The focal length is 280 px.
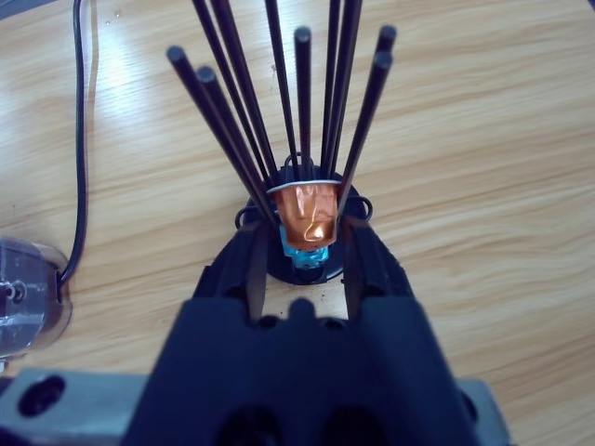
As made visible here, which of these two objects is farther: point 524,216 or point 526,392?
point 524,216

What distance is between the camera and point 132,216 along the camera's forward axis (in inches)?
10.13

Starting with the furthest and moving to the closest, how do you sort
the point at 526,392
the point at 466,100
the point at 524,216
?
the point at 466,100, the point at 524,216, the point at 526,392

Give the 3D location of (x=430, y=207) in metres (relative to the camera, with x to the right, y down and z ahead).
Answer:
(0.115, -0.026, 0.252)

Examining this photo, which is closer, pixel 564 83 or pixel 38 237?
pixel 38 237

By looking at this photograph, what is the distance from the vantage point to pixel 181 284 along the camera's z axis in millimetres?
243

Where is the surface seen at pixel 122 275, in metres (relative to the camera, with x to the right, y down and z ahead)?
(-0.163, 0.035, 0.246)

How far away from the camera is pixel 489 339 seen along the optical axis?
22.7 cm

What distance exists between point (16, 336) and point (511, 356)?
15.13 inches

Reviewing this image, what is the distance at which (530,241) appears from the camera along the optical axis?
244 mm

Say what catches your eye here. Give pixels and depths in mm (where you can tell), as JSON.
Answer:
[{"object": "blue capsule", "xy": [302, 254]}, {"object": "orange capsule", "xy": [308, 212], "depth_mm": 104}]

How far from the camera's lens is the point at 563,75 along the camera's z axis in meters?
0.281

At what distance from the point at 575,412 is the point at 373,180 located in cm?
25.4

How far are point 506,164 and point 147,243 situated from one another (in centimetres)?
34.3

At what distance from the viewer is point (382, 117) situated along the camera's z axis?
0.898 feet

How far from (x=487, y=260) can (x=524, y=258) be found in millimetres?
33

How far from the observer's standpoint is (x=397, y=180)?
0.849 ft

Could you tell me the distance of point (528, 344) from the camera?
0.225 meters
